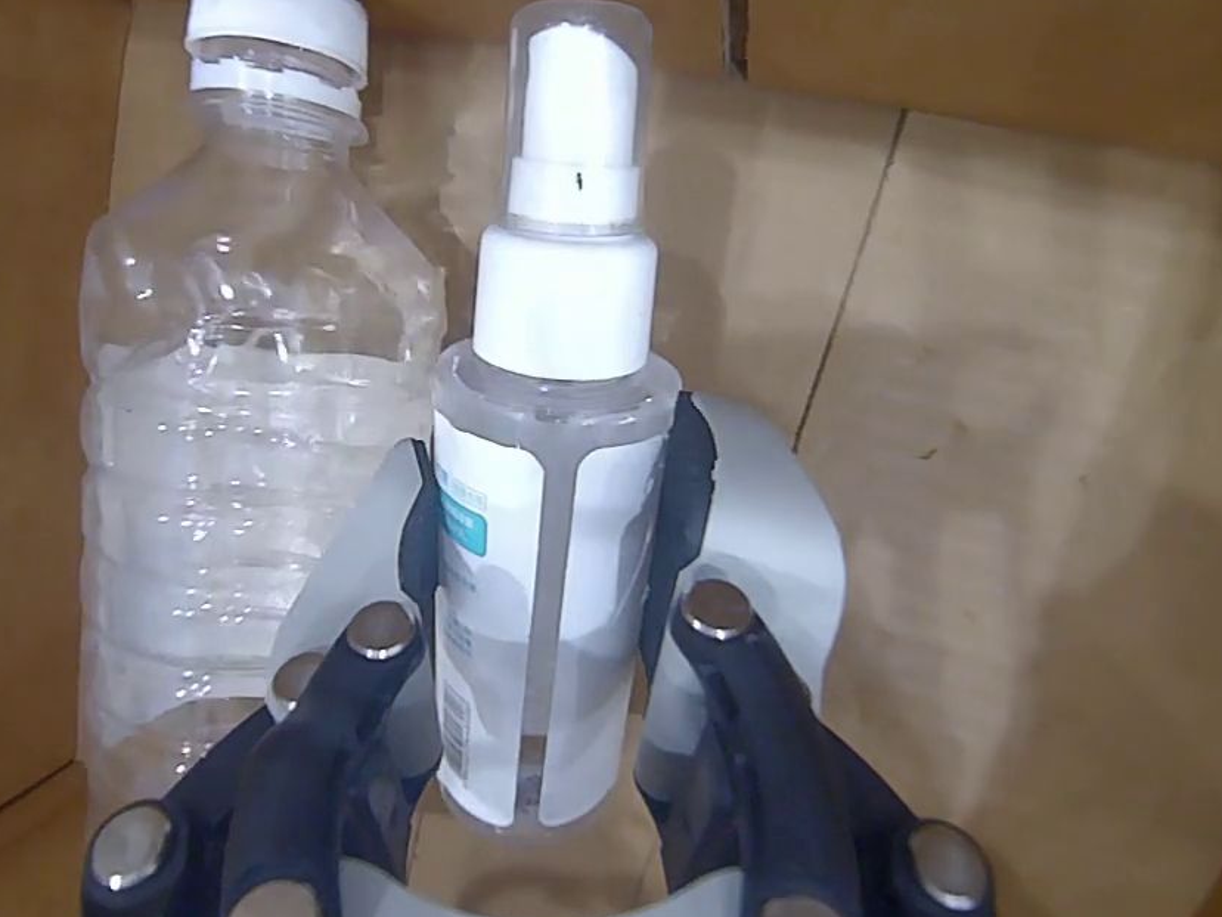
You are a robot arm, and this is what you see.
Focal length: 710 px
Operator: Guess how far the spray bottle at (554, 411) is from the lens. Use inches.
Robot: Around 3.8 inches
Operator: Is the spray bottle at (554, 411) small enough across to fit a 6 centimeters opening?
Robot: Yep
